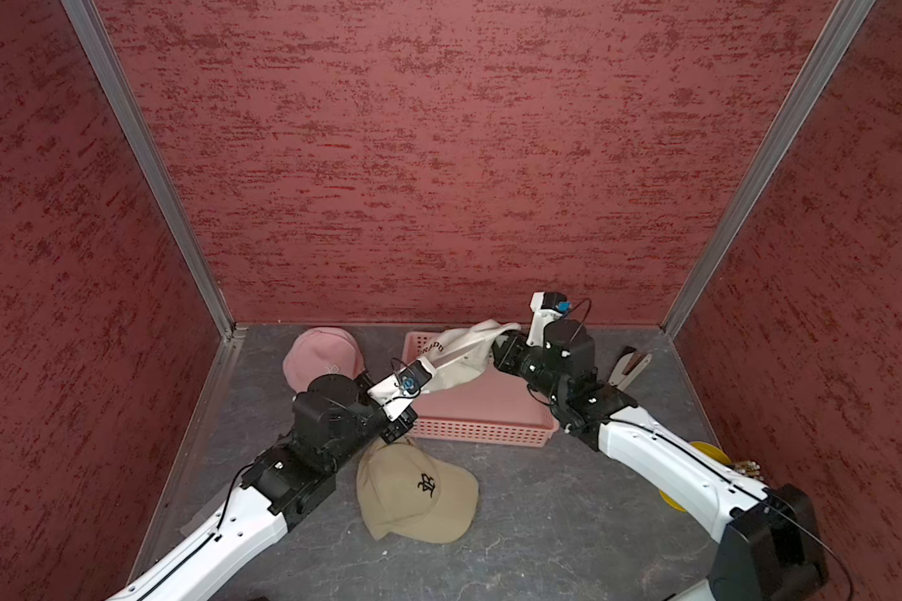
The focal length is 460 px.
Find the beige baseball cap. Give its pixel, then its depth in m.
(407, 491), 0.872 m
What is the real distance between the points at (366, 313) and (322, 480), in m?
0.775
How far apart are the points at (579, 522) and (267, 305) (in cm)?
91.4
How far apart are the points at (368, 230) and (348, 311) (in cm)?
26.2
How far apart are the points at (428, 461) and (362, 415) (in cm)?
40.3
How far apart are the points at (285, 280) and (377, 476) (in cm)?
58.1
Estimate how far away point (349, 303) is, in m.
1.218
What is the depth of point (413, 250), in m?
1.088
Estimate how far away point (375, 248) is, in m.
1.084
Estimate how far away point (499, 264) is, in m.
1.121
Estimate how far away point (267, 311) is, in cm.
123.9
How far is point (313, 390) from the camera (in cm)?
52.2
